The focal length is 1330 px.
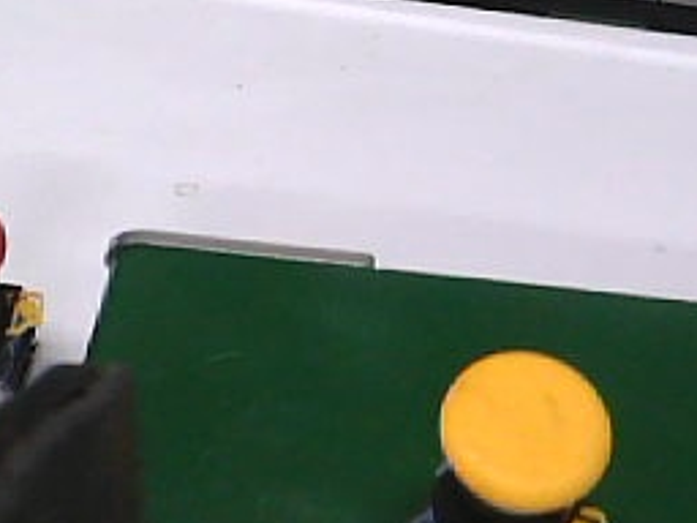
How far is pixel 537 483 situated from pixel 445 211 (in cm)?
22.5

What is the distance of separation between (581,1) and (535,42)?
32 mm

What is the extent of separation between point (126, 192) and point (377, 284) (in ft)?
0.461

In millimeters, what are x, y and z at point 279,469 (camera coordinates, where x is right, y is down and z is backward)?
(-18, 56, -370)

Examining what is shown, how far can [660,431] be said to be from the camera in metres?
0.379

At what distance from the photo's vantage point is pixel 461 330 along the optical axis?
1.297 ft

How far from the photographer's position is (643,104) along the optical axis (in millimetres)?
542

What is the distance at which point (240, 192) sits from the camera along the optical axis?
507mm

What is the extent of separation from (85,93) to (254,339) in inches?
7.16

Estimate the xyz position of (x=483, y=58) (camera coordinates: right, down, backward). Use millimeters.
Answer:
(56, -85, -553)

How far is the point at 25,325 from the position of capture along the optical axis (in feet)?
1.414

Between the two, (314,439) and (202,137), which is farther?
(202,137)

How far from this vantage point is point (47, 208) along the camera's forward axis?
0.499 metres

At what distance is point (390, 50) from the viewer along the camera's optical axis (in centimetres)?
55.3

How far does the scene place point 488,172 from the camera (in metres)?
0.518

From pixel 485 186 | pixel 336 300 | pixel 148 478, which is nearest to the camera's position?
pixel 148 478

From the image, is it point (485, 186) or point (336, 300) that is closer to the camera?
point (336, 300)

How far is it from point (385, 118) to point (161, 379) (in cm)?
18.4

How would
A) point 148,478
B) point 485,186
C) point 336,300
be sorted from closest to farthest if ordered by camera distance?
point 148,478 → point 336,300 → point 485,186

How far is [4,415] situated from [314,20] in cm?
47.4

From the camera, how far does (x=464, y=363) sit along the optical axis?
390mm

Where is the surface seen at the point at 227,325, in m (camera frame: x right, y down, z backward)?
(-0.035, 0.018, -0.394)
